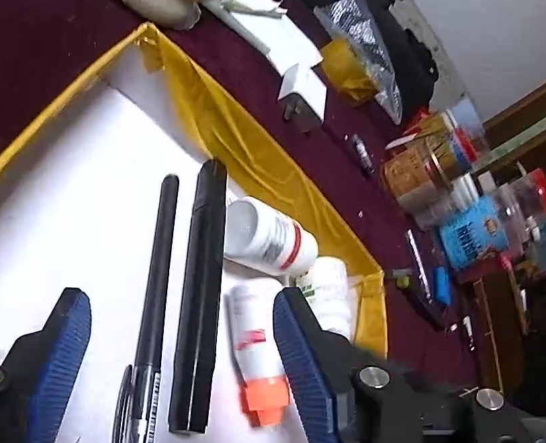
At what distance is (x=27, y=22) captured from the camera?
164 millimetres

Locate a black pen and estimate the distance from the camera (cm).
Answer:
[151,327], 15.4 cm

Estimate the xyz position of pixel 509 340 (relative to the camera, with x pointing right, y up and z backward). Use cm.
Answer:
(75.7, -37.2, -110.8)

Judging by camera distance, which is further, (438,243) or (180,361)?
(438,243)

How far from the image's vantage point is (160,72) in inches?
7.71

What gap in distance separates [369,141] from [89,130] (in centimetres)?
48.2

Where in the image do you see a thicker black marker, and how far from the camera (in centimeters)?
(198,301), 17.7 centimeters

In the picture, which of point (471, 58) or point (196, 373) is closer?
point (196, 373)

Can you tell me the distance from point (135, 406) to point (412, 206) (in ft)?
1.640

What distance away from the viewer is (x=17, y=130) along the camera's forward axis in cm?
14.0

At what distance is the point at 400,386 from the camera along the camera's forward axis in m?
0.079

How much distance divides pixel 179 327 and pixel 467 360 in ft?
2.026

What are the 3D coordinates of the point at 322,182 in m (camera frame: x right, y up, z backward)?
(0.045, 0.035, -0.377)

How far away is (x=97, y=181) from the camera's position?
16.7 centimetres

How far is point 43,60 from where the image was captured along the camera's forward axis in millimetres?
165

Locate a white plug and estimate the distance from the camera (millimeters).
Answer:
(302, 92), 371 millimeters

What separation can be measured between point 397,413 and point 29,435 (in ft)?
0.226

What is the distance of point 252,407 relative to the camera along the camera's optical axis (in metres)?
0.182

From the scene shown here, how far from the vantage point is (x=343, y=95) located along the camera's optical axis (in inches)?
23.14

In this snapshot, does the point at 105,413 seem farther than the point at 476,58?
No
